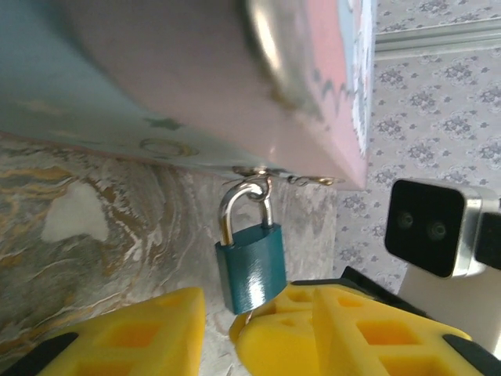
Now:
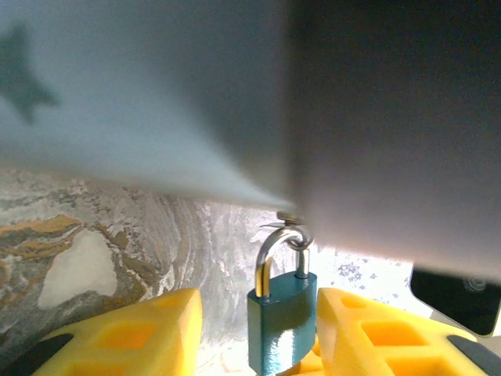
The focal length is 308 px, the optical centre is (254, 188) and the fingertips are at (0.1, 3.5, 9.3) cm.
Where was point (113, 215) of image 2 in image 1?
[100, 172]
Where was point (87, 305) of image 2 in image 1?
[83, 245]
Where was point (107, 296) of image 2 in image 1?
[100, 241]
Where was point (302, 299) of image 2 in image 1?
[266, 245]
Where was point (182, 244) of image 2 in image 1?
[167, 206]
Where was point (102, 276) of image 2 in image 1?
[95, 223]
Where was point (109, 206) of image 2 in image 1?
[96, 164]
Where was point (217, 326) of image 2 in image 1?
[209, 290]
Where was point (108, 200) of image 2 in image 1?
[95, 158]
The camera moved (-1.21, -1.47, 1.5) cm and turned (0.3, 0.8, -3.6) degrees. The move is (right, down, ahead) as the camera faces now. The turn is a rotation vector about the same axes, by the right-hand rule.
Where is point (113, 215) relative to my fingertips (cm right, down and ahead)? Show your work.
In image 1: (100, 172)
Lens distortion: small
Corrected for the turn = (100, 172) rotated by (-0.3, -0.8, 3.6) degrees = (96, 164)
Parallax in y = 164 - 215 = -51 px
Pixels from centre = 164 - 188 = -24 px
Depth = (focal length * move down - pixels from centre * move ahead) / parallax = (308 * (-1.47) - (-24) * 1.5) / (-51) = (-452.76 - (-36)) / (-51) = -416.76 / (-51) = 8.2 cm
Right of the camera = (x - centre x) * depth / focal length = (113 - 254) * 8.2 / 308 = -3.8 cm
Down from the camera = (y - centre y) * depth / focal length = (215 - 188) * 8.2 / 308 = 0.7 cm
From the fingertips = (right, down, depth) - fingertips = (-3.8, 0.7, 8.2) - (0.1, 3.5, 9.3) = (-3.9, -2.8, -1.1) cm
Would closing now pinch that exact spot? no
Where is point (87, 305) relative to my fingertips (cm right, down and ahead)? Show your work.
In image 1: (83, 245)
Lens distortion: small
Corrected for the turn = (83, 245) rotated by (-0.3, -0.8, 3.6) degrees = (74, 236)
Parallax in y = 236 - 305 = -69 px
Pixels from centre = 236 - 188 = 48 px
Depth = (focal length * move down - pixels from centre * move ahead) / parallax = (308 * (-1.47) - 48 * 1.5) / (-69) = (-452.76 - 72) / (-69) = -524.76 / (-69) = 7.6 cm
Right of the camera = (x - centre x) * depth / focal length = (87 - 254) * 7.6 / 308 = -4.1 cm
Down from the camera = (y - centre y) * depth / focal length = (305 - 188) * 7.6 / 308 = 2.9 cm
From the fingertips = (right, down, depth) - fingertips = (-4.1, 2.9, 7.6) - (0.1, 3.5, 9.3) = (-4.2, -0.6, -1.7) cm
Would closing now pinch that exact spot? maybe
